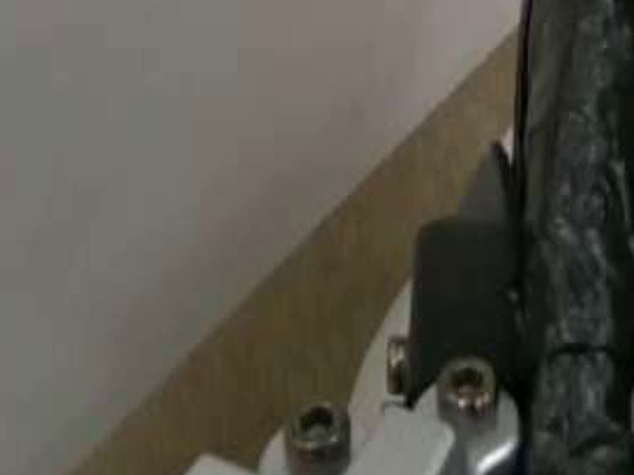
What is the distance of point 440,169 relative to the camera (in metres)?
0.583

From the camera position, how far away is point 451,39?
561 mm

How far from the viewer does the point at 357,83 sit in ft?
1.708

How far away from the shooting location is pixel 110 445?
541mm

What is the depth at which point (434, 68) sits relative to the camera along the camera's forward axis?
1.870ft

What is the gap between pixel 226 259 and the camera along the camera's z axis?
0.530 meters

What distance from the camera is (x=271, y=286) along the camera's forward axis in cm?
56.3

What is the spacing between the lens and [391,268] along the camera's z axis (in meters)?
0.543
